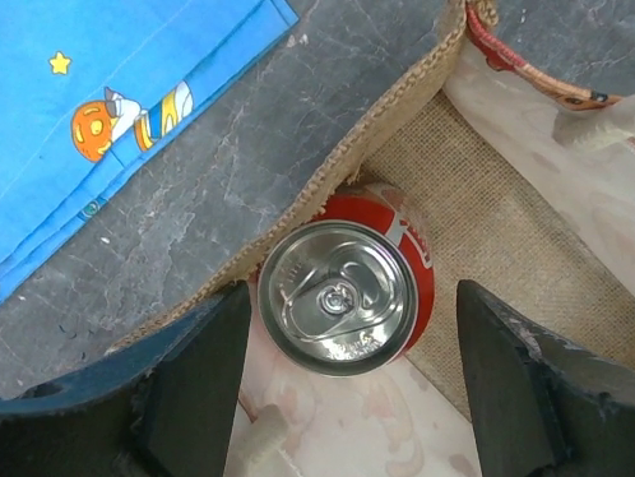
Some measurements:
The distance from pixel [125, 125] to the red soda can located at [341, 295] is 18.3cm.
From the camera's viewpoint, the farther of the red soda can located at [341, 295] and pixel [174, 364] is the red soda can located at [341, 295].
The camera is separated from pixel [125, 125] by 28.0cm.
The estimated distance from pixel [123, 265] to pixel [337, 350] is 19.1cm.
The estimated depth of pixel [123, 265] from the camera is 31.1cm.
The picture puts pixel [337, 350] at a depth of 16.7cm.
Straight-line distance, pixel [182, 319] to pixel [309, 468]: 9.4cm.
